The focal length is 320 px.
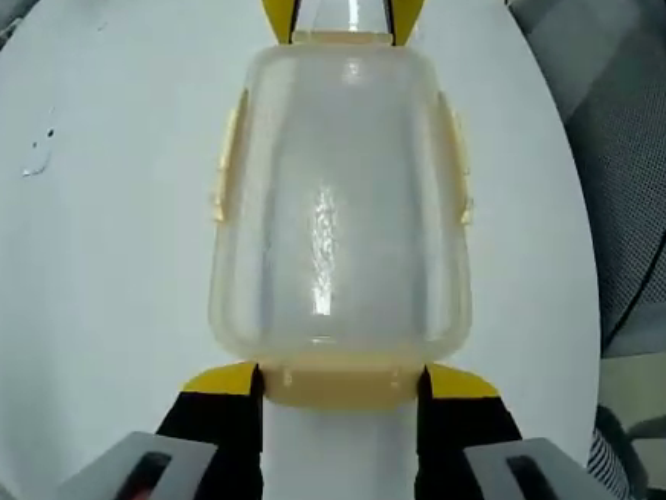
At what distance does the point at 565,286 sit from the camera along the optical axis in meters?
0.211

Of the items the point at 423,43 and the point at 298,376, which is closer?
the point at 298,376

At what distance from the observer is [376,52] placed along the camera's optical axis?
166 millimetres

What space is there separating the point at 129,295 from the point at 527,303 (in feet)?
1.016

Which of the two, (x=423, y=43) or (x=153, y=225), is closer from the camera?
(x=153, y=225)

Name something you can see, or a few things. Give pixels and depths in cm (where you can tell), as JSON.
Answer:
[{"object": "grey mesh chair", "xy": [656, 146]}, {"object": "yellow end latch", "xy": [341, 384], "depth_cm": 11.5}, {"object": "clear plastic container", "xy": [338, 205]}, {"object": "white table", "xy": [87, 222], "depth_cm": 24.1}]

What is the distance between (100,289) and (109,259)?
28mm

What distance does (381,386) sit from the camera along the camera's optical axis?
114 millimetres

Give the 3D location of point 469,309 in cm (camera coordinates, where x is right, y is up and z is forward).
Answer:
(9.3, -4.3, 20.7)

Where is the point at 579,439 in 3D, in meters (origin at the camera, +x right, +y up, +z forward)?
(0.204, -0.169, 0.178)

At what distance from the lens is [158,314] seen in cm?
21.9

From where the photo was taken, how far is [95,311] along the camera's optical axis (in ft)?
0.726

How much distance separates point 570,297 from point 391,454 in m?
0.182

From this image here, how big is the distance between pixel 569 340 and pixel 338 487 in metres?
0.206

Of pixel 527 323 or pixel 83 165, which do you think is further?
pixel 83 165

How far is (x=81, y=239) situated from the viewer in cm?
23.7

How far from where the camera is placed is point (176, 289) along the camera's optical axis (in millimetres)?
224

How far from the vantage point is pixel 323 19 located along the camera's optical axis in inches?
11.25
